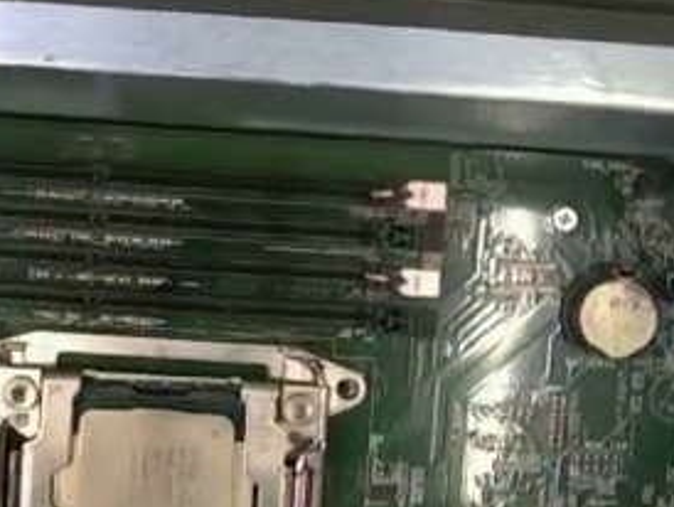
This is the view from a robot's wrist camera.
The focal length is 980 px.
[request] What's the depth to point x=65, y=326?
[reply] 9 inches
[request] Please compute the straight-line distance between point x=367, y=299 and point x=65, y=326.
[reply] 3 inches
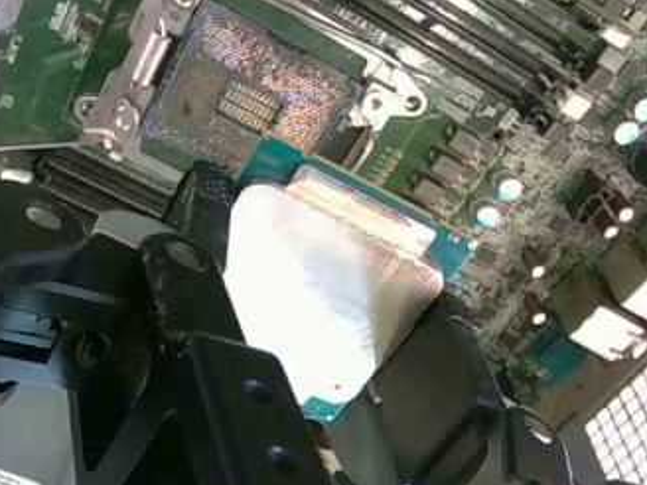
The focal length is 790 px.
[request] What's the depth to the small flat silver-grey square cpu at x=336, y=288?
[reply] 6 inches
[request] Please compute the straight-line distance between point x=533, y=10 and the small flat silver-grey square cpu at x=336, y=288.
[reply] 6 inches
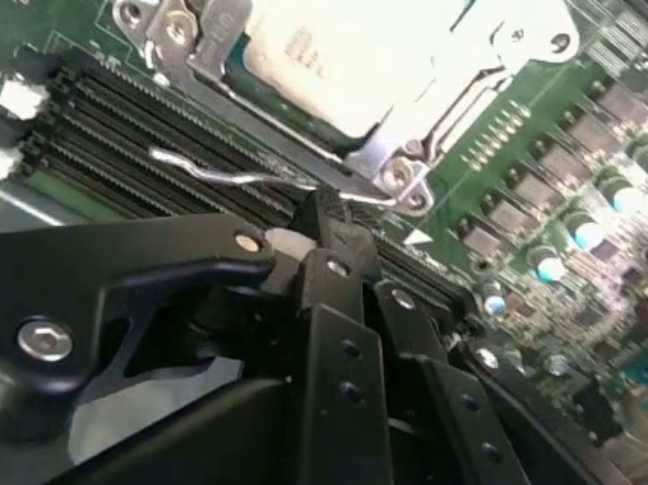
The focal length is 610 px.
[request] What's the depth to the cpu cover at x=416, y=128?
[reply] 6 inches
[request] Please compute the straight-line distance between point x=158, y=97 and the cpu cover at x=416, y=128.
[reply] 3 inches
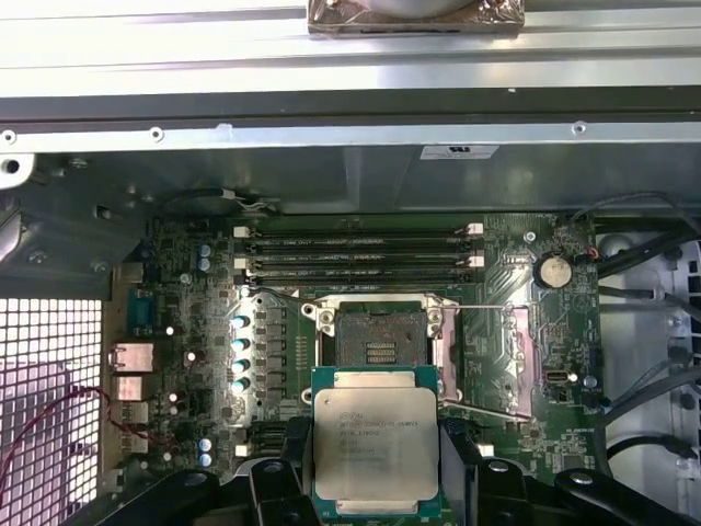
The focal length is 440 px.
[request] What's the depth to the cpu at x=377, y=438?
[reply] 6 inches
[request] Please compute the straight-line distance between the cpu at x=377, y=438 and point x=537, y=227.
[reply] 8 inches
